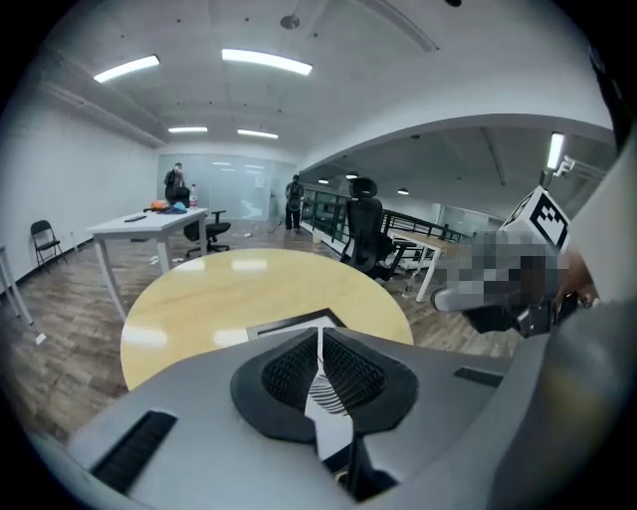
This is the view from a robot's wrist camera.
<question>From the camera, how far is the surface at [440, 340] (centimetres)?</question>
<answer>117.1</answer>
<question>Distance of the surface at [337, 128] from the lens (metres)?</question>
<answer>3.002</answer>
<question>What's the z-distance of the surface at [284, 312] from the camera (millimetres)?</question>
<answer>276</answer>
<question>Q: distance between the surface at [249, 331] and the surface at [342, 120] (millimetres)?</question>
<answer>4184</answer>
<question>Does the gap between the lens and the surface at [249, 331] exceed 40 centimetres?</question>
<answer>No.</answer>
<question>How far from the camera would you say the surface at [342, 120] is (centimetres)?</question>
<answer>277.8</answer>
